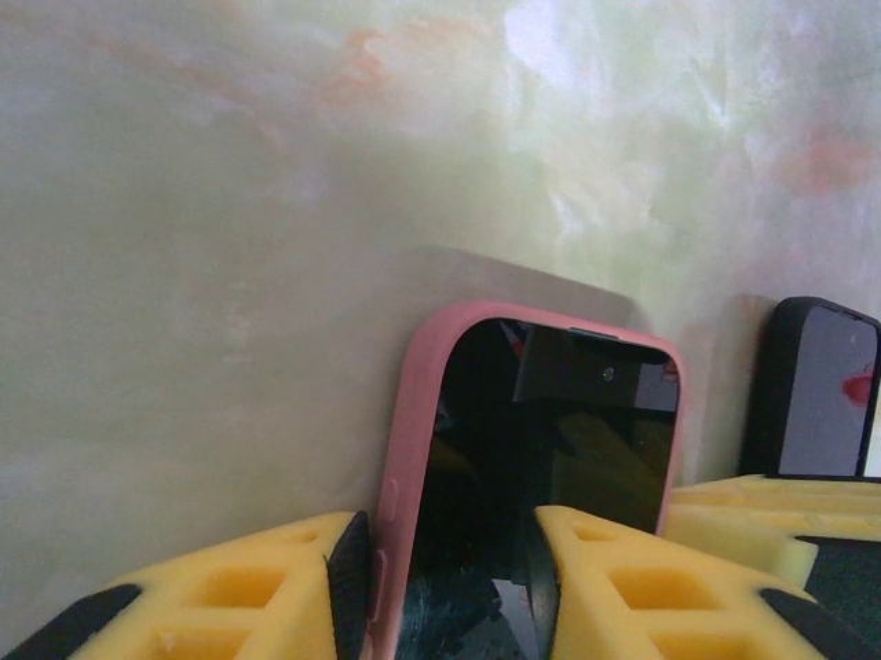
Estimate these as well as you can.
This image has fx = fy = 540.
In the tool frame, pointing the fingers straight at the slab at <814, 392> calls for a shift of 12 cm right and 3 cm down.
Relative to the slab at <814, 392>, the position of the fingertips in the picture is lower.
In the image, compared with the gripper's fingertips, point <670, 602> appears lower.
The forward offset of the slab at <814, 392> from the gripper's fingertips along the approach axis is 7 cm.
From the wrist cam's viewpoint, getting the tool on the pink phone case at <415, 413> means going up.
